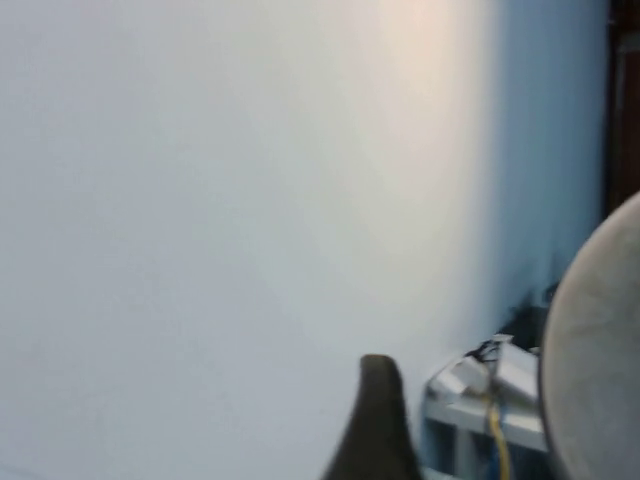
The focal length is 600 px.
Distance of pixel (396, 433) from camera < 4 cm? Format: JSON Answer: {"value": false}
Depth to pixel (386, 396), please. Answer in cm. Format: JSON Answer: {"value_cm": 9.3}
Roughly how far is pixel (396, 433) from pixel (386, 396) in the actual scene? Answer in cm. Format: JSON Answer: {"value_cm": 1.0}
